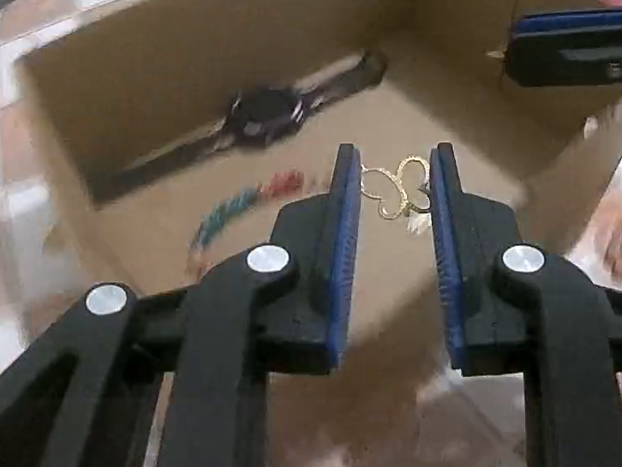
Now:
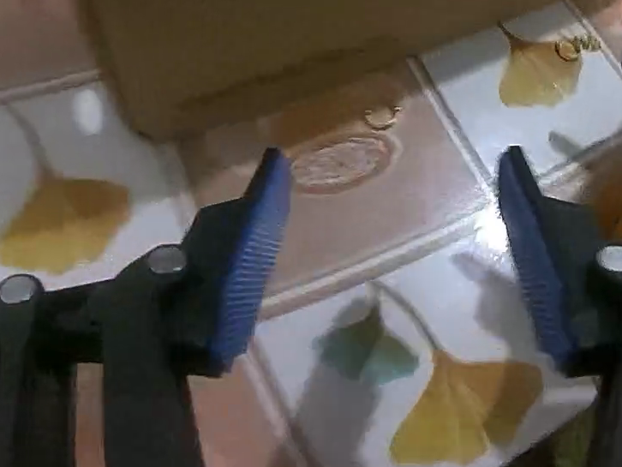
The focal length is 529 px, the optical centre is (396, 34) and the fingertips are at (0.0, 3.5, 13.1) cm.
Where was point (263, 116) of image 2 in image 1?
[322, 425]
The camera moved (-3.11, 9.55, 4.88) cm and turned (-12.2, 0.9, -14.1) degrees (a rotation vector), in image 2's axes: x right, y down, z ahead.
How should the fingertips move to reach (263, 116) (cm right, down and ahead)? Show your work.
Same point in image 1: (322, 425)
Lens distortion: too large to triangulate
Depth ≈ 17.6 cm
Right of the camera ≈ -4.6 cm
Down from the camera ≈ 2.8 cm
Offset = (right, down, depth) - fingertips = (-4.6, 2.8, 17.6) - (0.0, 3.5, 13.1) = (-4.6, -0.7, 4.5) cm
Between the fingers? no
